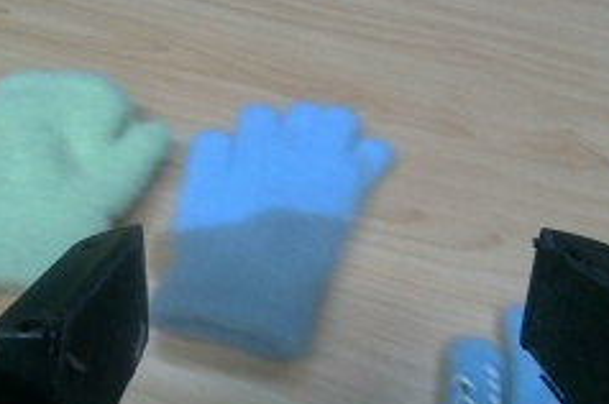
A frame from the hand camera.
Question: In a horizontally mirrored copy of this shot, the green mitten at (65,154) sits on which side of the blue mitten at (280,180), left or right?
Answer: right

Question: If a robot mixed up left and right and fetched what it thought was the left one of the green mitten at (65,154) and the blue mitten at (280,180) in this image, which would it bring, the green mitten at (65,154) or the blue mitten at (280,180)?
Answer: the blue mitten

